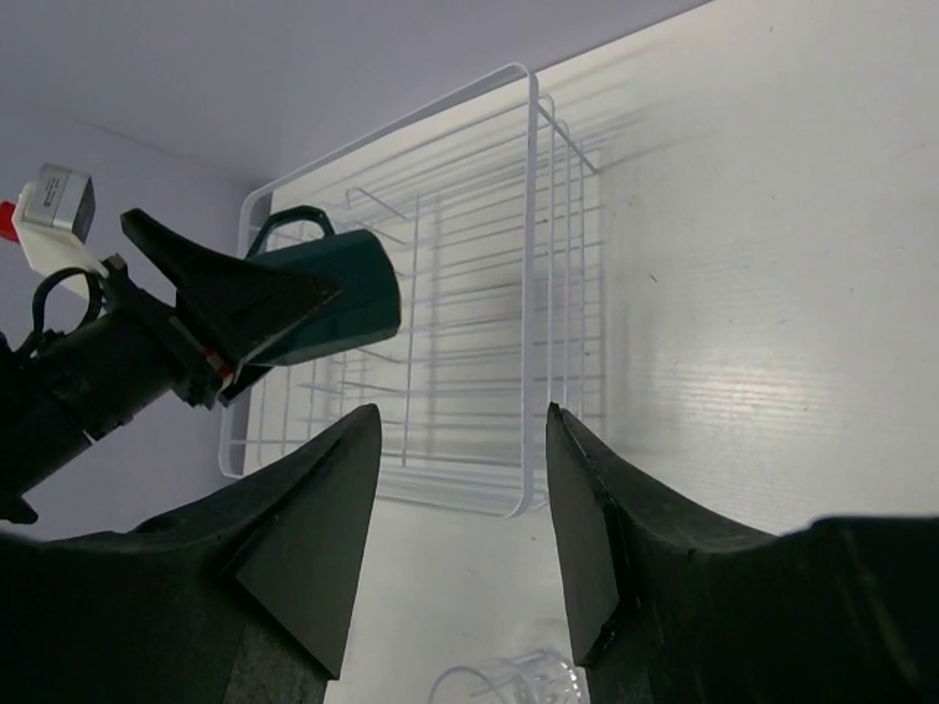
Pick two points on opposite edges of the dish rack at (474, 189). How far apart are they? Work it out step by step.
Physical size ≈ 41.7 cm
Edge pixels: (404, 501), (440, 99)
Size in the image = sqrt((440 - 404)^2 + (501 - 99)^2) = 404 px
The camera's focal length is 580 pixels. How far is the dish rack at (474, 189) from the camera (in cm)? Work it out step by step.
Depth = focal length * physical size / size in the image = 580 * 41.7 / 404 = 59.9 cm
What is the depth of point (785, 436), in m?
0.360
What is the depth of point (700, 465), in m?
0.392
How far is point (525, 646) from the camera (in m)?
0.464
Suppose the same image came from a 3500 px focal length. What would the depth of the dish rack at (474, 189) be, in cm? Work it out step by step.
Depth = focal length * physical size / size in the image = 3500 * 41.7 / 404 = 361.3 cm
